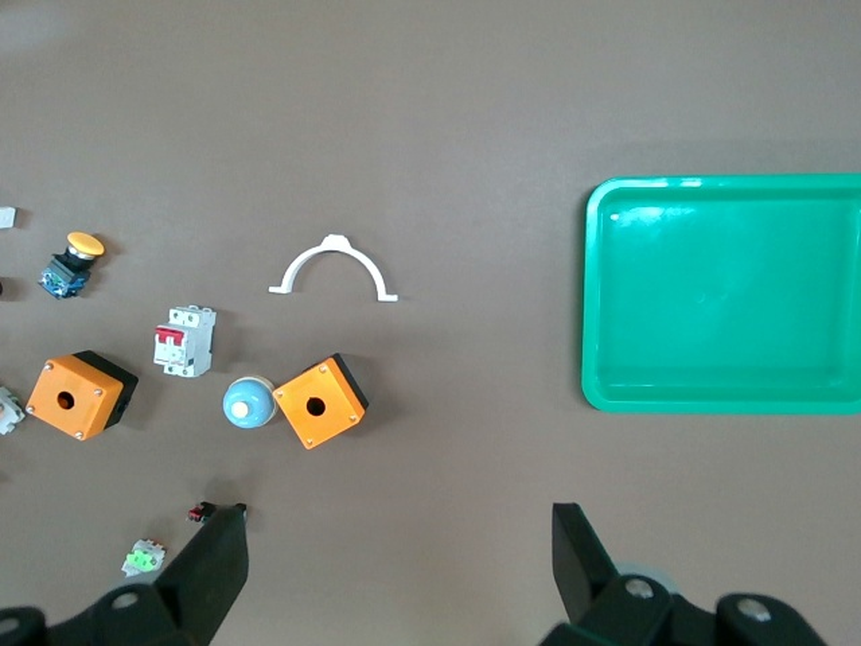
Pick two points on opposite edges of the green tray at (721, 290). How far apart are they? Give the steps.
Real size ≈ 26.2 cm
Opposite edges: (721, 176), (721, 412)
Size in pixels = 412 − 176 = 236 px
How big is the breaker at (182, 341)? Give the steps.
Real size ≈ 8.2 cm
Opposite edges: (179, 376), (187, 305)
Size in pixels = √((187 − 179)² + (376 − 305)²) = 71 px
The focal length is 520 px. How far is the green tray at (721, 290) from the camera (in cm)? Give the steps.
Distance from the camera = focal length × real size / size in pixels = 520 × 26.2 / 236 = 57.7 cm
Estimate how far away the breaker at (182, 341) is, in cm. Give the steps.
Distance from the camera = focal length × real size / size in pixels = 520 × 8.2 / 71 = 60.1 cm
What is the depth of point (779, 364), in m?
0.601
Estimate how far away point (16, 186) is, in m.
0.634
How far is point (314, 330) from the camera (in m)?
0.633
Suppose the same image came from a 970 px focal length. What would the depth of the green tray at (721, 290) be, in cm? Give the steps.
Distance from the camera = focal length × real size / size in pixels = 970 × 26.2 / 236 = 107.7 cm
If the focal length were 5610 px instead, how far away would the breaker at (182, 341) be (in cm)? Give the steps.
Distance from the camera = focal length × real size / size in pixels = 5610 × 8.2 / 71 = 647.9 cm
